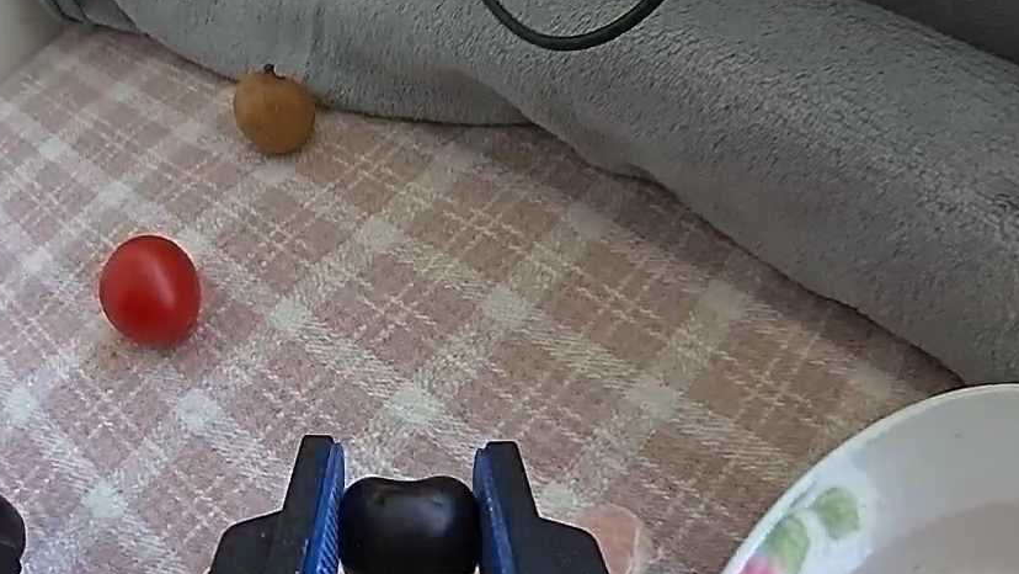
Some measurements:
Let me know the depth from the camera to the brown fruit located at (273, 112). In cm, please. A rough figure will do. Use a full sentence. The depth of the brown fruit located at (273, 112) is 25 centimetres.
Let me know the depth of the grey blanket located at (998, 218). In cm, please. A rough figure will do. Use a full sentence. The depth of the grey blanket located at (998, 218) is 13 centimetres.
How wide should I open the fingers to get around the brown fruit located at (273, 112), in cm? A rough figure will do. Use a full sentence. The brown fruit located at (273, 112) has a width of 3 centimetres.
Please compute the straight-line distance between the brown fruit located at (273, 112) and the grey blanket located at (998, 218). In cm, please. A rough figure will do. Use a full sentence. The estimated distance from the grey blanket located at (998, 218) to the brown fruit located at (273, 112) is 22 centimetres.
